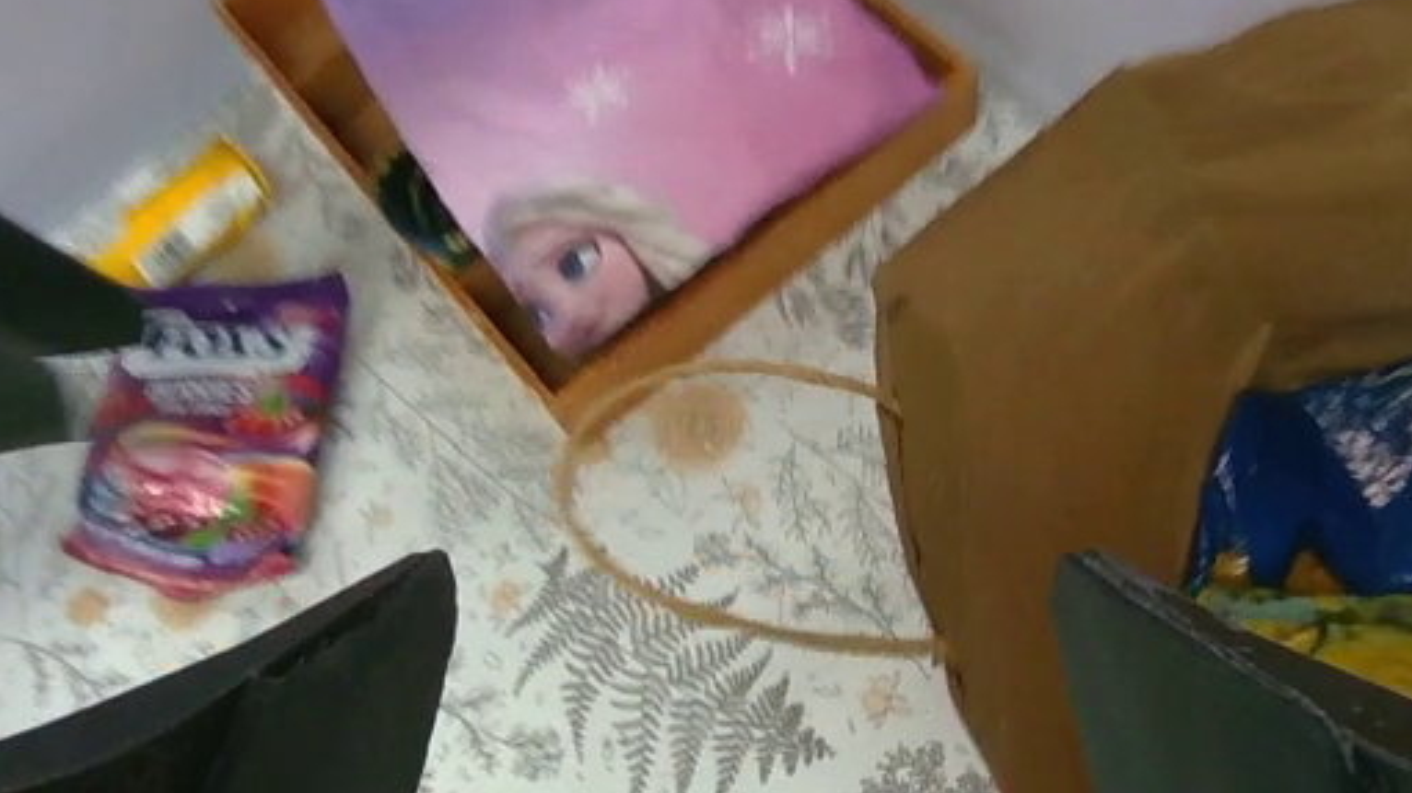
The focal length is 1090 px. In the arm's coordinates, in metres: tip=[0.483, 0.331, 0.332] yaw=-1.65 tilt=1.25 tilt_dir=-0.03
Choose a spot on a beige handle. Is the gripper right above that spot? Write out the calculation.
Beige handle: at (844, 642)
Going straight down, the gripper lands at: (871, 758)
Gap right in the picture ≈ -0.011 m
Gap up in the picture ≈ 0.048 m
Picture right, in the arm's axes = (cos(yaw), sin(yaw)) = (cos(-1.65), sin(-1.65)) = (-0.079, -0.997)
Picture up, in the arm's axes = (-sin(yaw), cos(yaw)) = (0.997, -0.079)
Move = gap right × picture right + gap up × picture up = -0.011 × (-0.079, -0.997) + 0.048 × (0.997, -0.079) = (0.049, 0.007) m
Goal = tip + move = (0.483, 0.331) + (0.049, 0.007) = (0.532, 0.338) m
Length of the move = √(0.049² + 0.007²) = 0.049 m
Lined up (within 0.02 m)? 0.049 ≥ 0.02, so no
